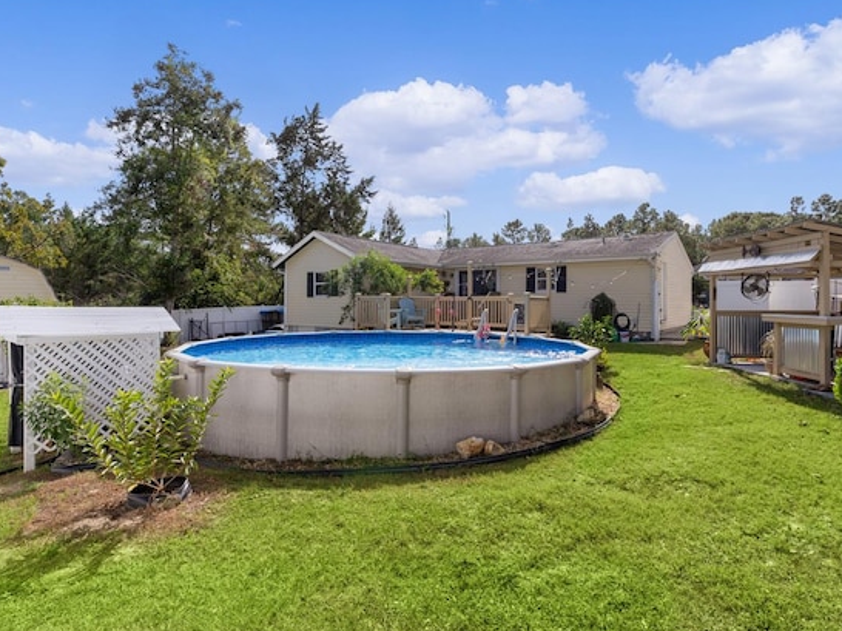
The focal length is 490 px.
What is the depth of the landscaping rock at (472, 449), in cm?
518.4
